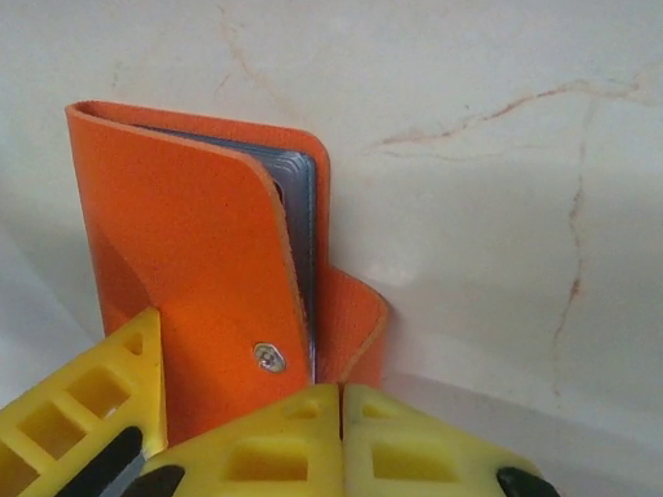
Question: Need depth of the point at (126, 300) from the camera. [centimetres] Roughly is fine.
Answer: 14 centimeters

Question: If you measured straight from the snap button at (267, 356) to the pale grey-blue pockets at (299, 205) with a ruler, what would you get? [centimetres] Roughly is fine.
Answer: 3 centimeters

Question: Looking at this photo, is the point at (249, 483) farther from the camera than the snap button at (267, 356)? (yes/no)
Answer: No

Question: How far away does the point at (386, 335) sit from the point where this was shot? [centimetres] Roughly is fine.
Answer: 12 centimeters

Question: Straight-line distance, the point at (249, 483) to the point at (418, 207)? [centimetres] Roughly is fine.
Answer: 6 centimeters

Question: Who is nearer to the camera, the point at (468, 246) or the point at (22, 157)?
Answer: The point at (468, 246)

Question: At what distance from the camera does the pale grey-blue pockets at (299, 205) appear? [centimetres] Roughly is fine.
Answer: 11 centimeters

Question: Give the 3D distance separating the point at (22, 157) and the point at (468, 246). [centimetres] Roughly is fine.
Answer: 14 centimeters

